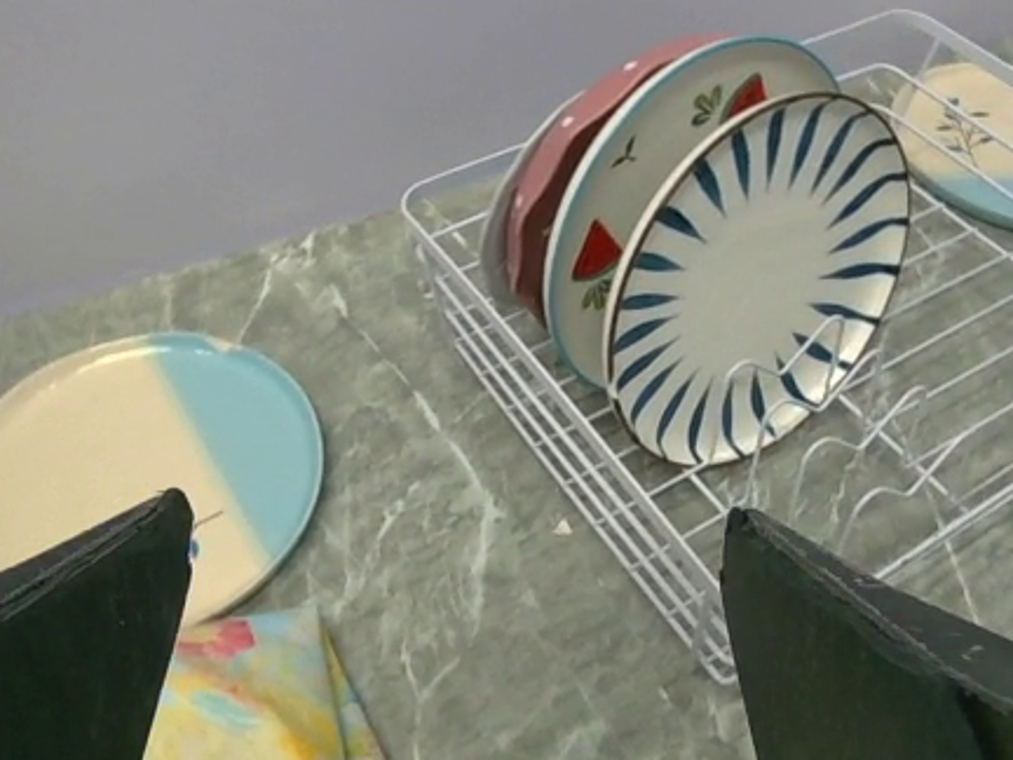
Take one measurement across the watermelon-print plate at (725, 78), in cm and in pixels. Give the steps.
Physical size ≈ 17.8 cm
Edge pixels: (546, 322), (774, 39)
Size in pixels = √((774 − 546)² + (322 − 39)²) = 363 px
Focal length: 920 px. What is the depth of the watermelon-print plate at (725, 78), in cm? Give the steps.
Distance = focal length × physical size ÷ size in pixels = 920 × 17.8 ÷ 363 = 45.1 cm
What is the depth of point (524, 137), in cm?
67.8
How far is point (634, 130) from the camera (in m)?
0.438
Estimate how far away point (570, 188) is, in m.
0.426
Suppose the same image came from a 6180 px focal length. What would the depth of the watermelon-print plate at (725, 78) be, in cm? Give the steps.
Distance = focal length × physical size ÷ size in pixels = 6180 × 17.8 ÷ 363 = 303.0 cm
